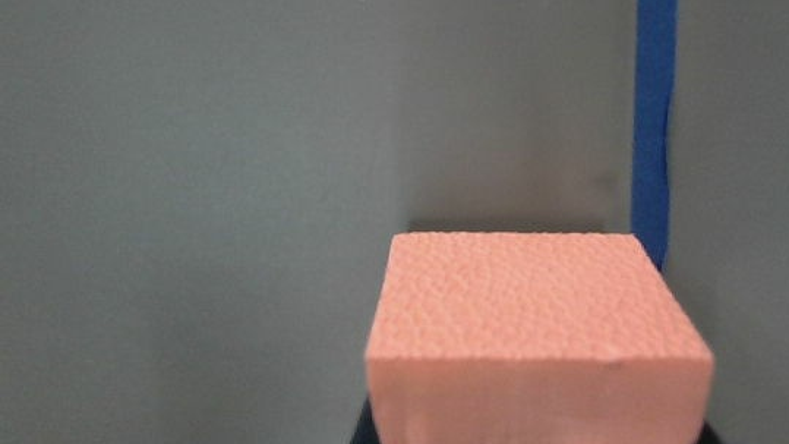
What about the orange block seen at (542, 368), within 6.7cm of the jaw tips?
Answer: yep
